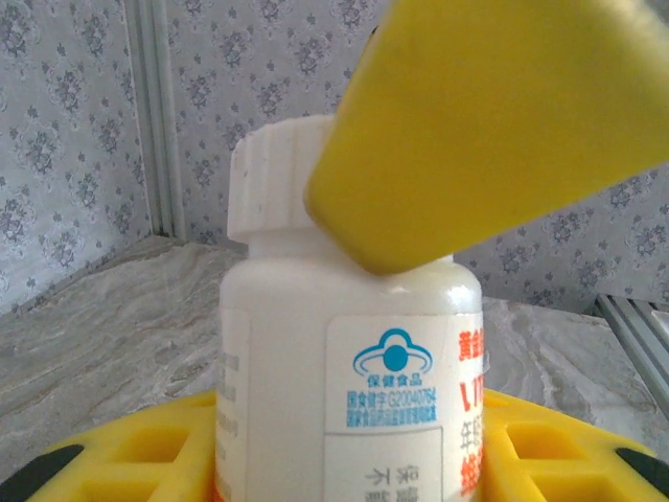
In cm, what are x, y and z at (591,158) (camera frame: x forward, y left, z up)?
(3.8, -2.4, 0.9)

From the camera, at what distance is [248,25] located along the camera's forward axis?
1.908 ft

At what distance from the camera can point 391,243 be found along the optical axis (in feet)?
0.166

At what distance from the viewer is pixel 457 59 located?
39 mm

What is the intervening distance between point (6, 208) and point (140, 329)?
203 mm

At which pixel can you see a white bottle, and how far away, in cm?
[345, 345], 5.1 cm

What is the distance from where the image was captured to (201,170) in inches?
27.25

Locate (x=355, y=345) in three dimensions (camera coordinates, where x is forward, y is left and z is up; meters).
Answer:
(0.051, -0.002, -0.012)

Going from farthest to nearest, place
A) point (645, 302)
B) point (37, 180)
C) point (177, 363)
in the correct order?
1. point (645, 302)
2. point (37, 180)
3. point (177, 363)

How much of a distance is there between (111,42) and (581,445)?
69.2cm

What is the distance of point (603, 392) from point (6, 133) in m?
0.707

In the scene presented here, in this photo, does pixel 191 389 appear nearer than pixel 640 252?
Yes

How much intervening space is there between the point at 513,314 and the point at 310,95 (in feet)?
1.391

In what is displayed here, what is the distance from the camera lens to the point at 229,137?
0.656m

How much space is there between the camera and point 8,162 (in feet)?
1.484

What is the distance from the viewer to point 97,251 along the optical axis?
60.4 cm

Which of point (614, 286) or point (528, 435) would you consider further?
point (614, 286)

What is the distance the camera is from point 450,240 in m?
0.048
